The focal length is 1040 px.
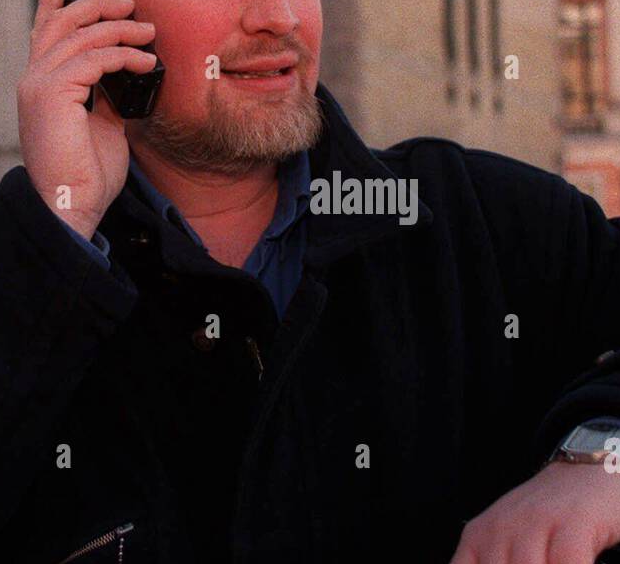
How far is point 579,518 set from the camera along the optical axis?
1150mm

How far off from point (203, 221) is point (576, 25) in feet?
110

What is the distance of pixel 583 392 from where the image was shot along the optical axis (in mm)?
1275

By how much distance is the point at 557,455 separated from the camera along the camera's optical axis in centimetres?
126

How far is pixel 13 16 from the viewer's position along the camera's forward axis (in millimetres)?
9344

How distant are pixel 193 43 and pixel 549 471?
0.89 metres

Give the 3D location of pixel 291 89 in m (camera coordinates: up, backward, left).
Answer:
(0.31, -1.69, 0.03)

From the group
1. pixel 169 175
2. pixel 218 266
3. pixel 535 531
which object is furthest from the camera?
pixel 169 175

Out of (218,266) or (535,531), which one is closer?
(535,531)

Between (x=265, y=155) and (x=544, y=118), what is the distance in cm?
1949

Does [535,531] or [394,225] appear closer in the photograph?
[535,531]

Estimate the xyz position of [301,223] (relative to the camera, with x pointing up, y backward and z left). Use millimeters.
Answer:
(102, -1799, 14)

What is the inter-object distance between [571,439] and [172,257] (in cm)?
61

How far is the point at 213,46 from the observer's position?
1680mm

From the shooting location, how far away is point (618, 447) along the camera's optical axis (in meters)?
1.22

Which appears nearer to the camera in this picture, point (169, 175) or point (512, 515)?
point (512, 515)

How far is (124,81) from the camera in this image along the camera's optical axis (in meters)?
1.58

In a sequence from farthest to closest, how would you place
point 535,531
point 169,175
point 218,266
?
point 169,175, point 218,266, point 535,531

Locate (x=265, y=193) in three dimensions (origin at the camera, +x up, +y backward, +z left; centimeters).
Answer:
(16, -182, 8)

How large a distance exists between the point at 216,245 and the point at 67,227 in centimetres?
46

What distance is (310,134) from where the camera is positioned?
1.73 metres

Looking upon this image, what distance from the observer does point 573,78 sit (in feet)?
109

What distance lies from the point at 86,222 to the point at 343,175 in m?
0.45
